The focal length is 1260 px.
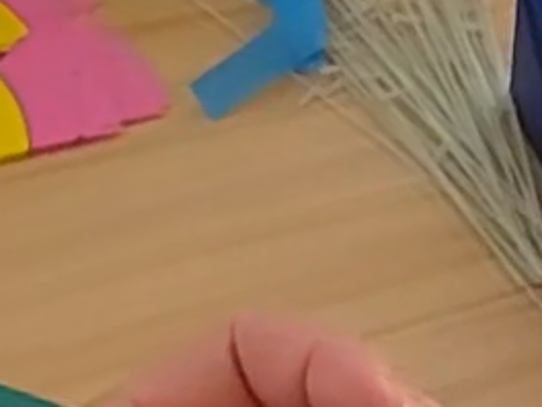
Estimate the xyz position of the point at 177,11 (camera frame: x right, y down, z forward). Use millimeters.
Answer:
(-53, -110, 732)

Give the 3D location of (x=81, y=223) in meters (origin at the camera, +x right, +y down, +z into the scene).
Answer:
(-0.094, 0.009, 0.658)

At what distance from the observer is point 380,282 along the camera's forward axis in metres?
0.616

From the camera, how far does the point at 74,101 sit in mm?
700

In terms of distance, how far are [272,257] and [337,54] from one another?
124mm

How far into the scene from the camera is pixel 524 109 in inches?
24.86

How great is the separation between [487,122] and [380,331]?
0.123 meters

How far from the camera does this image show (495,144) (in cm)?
62.8

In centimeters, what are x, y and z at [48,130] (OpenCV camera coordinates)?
(-11.6, -3.9, 69.0)

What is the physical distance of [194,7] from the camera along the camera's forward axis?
2.403 feet

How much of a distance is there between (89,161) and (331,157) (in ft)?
0.412

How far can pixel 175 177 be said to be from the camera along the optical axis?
2.195ft

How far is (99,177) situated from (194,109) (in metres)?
0.061

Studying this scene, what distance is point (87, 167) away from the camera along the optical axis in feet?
2.213

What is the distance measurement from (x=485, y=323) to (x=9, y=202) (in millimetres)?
251

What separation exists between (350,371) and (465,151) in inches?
16.11

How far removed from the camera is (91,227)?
2.156 ft

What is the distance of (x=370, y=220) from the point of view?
63.3 cm
